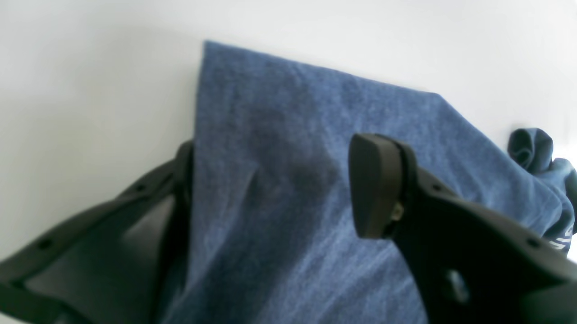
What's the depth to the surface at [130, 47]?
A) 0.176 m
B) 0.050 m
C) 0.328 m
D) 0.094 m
D) 0.094 m
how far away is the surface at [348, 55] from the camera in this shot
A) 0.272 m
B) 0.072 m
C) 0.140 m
C) 0.140 m
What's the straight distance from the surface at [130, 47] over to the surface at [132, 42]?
0.002 m
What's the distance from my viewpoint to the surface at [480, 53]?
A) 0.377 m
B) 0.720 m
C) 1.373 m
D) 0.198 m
D) 0.198 m
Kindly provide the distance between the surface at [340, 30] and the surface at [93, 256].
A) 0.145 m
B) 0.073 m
A) 0.145 m
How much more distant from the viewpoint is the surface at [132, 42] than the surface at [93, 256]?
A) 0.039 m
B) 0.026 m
A) 0.039 m
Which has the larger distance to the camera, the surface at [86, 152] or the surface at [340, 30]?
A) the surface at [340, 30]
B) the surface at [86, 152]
A) the surface at [340, 30]
